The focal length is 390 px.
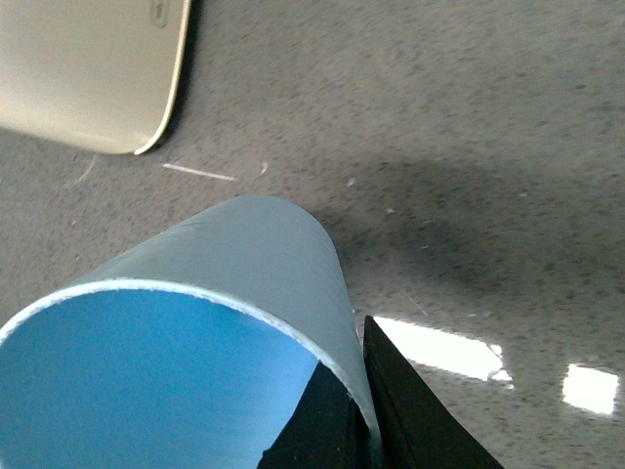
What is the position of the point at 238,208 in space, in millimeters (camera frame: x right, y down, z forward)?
(-24, -10, 127)

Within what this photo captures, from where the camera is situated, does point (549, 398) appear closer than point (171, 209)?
Yes

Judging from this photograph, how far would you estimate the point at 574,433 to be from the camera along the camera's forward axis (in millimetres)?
205

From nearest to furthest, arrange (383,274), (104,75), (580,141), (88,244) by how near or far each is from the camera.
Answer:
(580,141), (383,274), (104,75), (88,244)

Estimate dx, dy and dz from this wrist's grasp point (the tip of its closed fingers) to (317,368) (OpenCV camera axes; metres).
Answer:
(-0.007, 0.004, -0.022)

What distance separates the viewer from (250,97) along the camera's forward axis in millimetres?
309

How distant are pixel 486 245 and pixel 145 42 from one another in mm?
285

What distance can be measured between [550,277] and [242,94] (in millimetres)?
253

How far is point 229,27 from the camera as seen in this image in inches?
12.63

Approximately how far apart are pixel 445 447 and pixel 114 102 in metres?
0.317

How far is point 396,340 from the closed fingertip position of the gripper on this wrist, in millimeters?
162

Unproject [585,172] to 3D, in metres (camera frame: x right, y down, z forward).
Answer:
(0.146, -0.036, 0.206)

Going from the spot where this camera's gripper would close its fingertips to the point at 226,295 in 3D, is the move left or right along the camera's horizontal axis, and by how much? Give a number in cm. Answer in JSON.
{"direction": "left", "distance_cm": 2.2}

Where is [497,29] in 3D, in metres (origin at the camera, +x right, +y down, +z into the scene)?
(0.109, -0.124, 0.228)

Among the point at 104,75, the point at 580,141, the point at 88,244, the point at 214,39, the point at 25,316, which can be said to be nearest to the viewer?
the point at 25,316

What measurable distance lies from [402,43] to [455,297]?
167 mm

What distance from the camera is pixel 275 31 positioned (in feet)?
0.985

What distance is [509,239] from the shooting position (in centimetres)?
22.2

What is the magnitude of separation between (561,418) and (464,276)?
3.53 inches

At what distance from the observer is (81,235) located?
39.8 centimetres

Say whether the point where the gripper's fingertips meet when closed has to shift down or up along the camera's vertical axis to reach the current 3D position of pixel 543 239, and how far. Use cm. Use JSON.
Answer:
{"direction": "up", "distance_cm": 2.2}

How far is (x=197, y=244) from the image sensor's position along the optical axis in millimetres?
82

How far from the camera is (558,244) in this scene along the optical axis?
21.1cm

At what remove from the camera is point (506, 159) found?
0.736 feet

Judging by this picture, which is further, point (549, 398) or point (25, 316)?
point (549, 398)

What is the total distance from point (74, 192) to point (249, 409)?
1.209 feet

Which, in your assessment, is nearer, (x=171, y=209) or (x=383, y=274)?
(x=383, y=274)
